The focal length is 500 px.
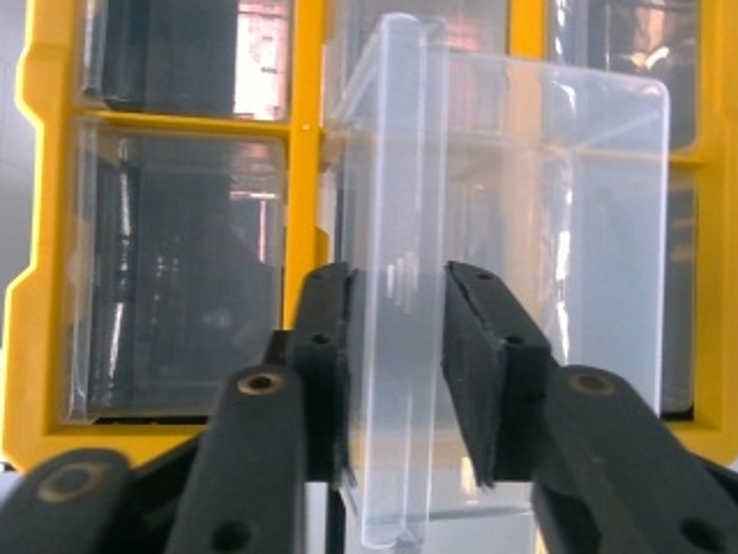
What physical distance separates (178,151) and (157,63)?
37 mm

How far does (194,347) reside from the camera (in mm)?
200

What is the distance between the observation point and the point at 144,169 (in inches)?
7.81

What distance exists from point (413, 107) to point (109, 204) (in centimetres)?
15.0

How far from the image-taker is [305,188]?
0.202m

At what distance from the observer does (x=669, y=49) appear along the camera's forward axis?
0.244m

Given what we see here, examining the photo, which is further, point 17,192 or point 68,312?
point 17,192

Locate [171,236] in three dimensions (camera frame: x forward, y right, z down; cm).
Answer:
(20.0, -8.0, -1.6)

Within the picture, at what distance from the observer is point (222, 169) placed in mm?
204

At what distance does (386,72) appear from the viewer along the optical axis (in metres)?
0.090

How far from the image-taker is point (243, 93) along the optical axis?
20.7cm

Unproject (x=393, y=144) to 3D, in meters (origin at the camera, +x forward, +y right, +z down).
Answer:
(0.090, 0.004, -0.024)

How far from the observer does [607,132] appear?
0.128 meters

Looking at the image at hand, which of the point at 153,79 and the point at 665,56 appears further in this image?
the point at 665,56

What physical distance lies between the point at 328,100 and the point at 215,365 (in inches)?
4.66

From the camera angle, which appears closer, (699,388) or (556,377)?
(556,377)

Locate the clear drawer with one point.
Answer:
(501, 231)

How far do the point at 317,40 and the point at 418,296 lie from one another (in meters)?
0.157
